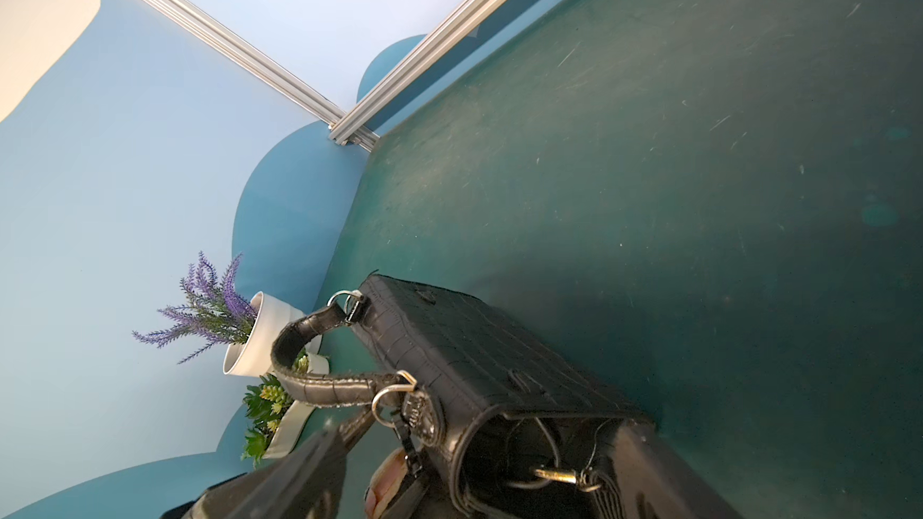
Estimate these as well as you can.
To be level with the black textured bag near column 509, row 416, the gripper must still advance 2 inches.
